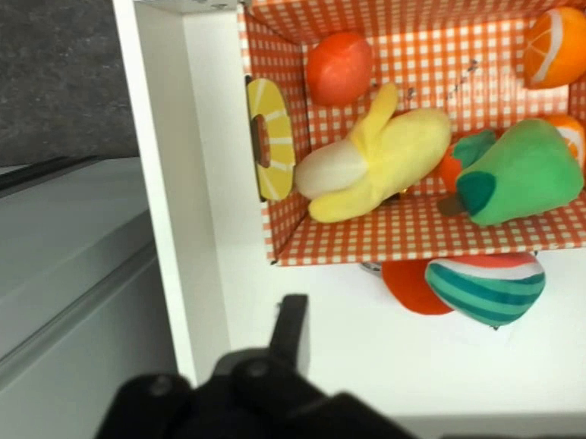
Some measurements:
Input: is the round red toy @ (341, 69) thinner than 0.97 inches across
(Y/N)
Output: N
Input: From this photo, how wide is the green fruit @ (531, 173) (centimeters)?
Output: About 7.7 centimeters, judging by the image.
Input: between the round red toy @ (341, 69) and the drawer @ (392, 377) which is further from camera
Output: The drawer, by depth.
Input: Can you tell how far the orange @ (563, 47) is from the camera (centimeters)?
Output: Close to 39.0 centimeters.
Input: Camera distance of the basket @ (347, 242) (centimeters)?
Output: It's roughly 40.3 centimeters from the lens.
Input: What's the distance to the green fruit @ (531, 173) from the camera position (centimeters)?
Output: Around 36.4 centimeters.
